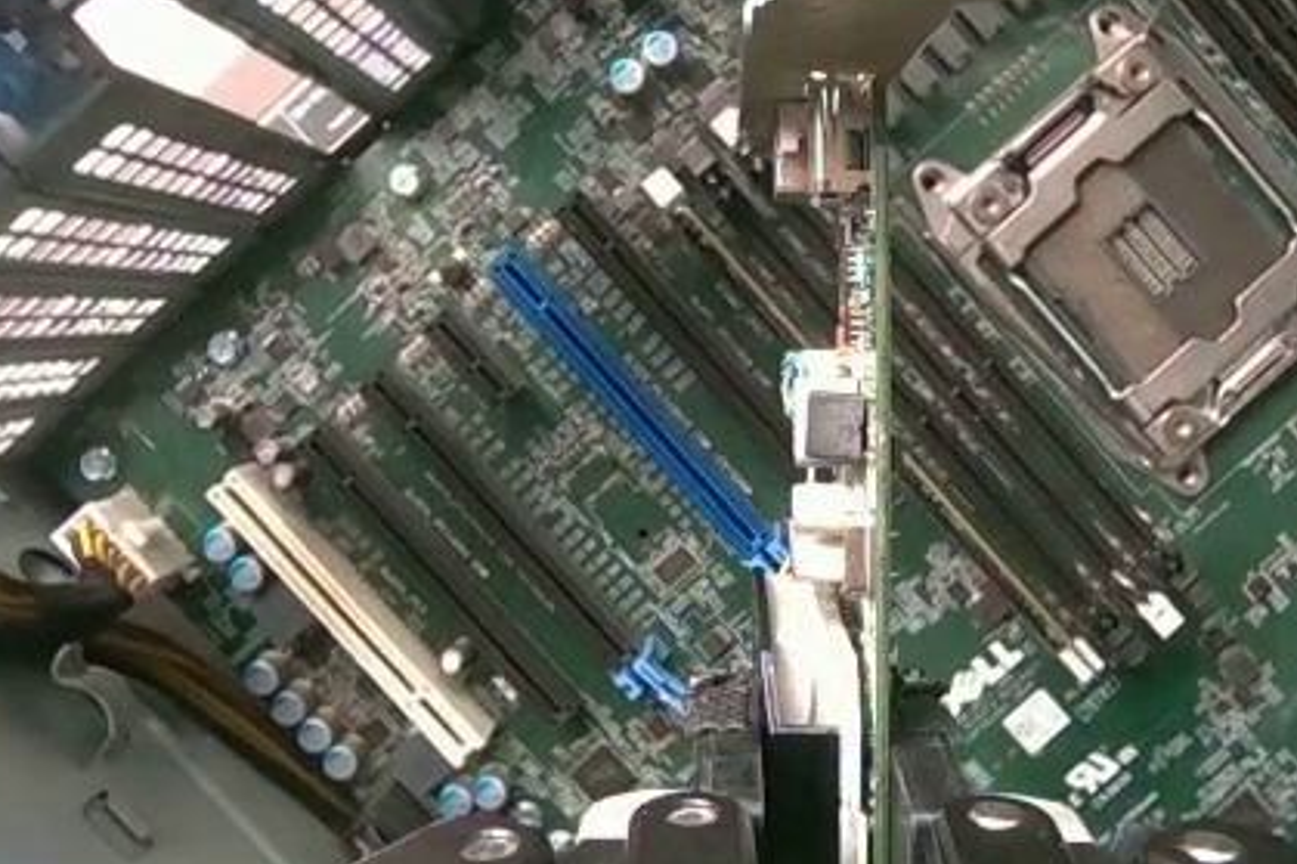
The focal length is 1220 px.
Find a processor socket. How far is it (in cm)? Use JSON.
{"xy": [1168, 264], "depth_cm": 28.8}
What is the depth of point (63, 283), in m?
0.227
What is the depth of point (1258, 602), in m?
0.295
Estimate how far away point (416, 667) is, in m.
0.280
